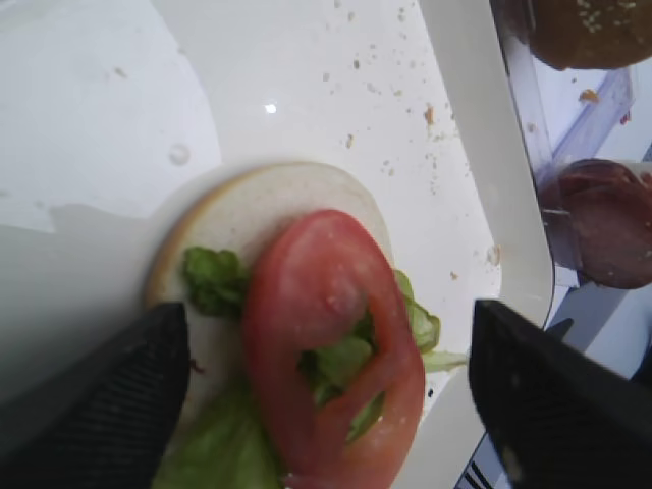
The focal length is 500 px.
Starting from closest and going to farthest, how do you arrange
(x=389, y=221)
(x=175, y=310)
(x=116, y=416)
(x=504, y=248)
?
(x=116, y=416) → (x=175, y=310) → (x=389, y=221) → (x=504, y=248)

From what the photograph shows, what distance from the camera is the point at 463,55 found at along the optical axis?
0.660ft

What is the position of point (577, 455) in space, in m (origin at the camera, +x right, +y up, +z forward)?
(0.037, -0.035, 0.075)

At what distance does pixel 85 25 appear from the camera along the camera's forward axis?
11.5 cm

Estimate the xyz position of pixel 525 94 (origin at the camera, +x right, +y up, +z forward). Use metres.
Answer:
(0.083, 0.053, 0.210)

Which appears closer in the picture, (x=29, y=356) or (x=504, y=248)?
(x=29, y=356)

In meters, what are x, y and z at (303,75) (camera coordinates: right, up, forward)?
(-0.008, 0.046, 0.160)

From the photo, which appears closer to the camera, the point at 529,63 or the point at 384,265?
the point at 384,265

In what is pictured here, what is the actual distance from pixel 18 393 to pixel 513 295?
228 mm

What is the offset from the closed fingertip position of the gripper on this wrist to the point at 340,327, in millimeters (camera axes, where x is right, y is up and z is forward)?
(3, 0, 12)

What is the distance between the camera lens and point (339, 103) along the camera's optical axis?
172mm

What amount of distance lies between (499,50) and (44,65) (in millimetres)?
157

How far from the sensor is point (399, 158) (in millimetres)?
198

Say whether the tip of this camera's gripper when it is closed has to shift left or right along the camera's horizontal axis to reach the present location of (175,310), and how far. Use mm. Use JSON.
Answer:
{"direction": "left", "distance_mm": 35}

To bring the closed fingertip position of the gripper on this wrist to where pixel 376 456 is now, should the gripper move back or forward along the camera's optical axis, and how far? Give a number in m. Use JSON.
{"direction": "forward", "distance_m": 0.025}

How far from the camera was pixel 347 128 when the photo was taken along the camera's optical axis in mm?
176

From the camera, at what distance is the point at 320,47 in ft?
0.54

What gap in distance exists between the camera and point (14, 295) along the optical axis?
0.11 meters

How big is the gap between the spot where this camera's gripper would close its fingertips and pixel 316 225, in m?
0.03

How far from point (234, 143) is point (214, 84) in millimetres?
17

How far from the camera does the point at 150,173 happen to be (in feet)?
0.43

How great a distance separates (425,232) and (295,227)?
0.313 ft

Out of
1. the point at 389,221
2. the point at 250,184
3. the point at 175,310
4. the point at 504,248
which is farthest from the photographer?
the point at 504,248

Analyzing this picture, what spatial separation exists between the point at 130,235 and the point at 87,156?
22 mm

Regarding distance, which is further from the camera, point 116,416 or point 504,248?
point 504,248

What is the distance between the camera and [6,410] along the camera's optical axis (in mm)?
73

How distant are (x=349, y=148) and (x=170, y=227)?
0.07 meters
